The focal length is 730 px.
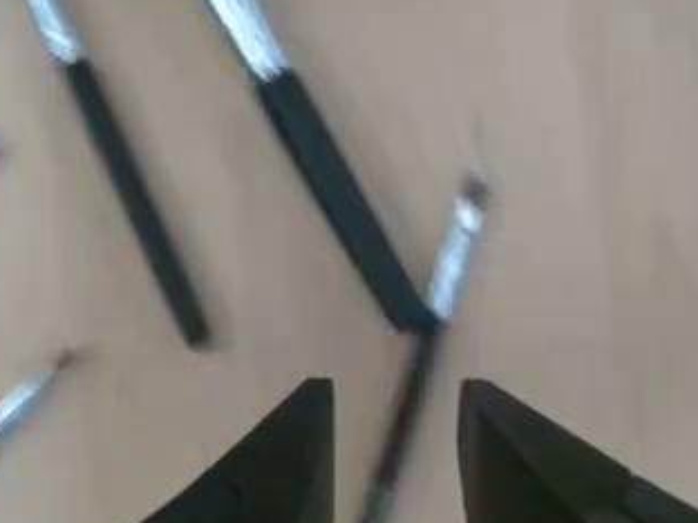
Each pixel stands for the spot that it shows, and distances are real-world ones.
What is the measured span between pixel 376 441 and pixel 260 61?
4.03 inches

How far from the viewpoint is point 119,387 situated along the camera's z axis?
186mm

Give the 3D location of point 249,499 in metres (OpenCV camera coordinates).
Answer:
(-0.009, 0.023, 0.067)

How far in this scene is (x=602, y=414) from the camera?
0.607ft

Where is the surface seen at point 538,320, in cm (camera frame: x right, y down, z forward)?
(4.8, 1.5, 18.7)

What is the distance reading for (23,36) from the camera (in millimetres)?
195

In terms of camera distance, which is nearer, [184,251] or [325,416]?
[325,416]

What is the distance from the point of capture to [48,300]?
189 mm

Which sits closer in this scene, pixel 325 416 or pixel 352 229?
pixel 325 416

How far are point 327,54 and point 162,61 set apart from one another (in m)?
0.044

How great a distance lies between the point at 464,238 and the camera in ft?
0.622

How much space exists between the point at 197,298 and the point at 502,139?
8.9 cm

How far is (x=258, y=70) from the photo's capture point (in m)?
0.189

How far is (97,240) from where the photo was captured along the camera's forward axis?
0.624ft

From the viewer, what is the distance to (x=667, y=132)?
192 millimetres

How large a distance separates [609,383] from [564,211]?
0.046 metres

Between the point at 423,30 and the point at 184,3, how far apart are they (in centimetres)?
6.4

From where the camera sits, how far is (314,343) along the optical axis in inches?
7.37

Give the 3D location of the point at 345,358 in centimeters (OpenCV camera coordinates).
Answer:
(-0.1, 2.5, 18.7)

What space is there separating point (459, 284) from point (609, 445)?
2.21 inches
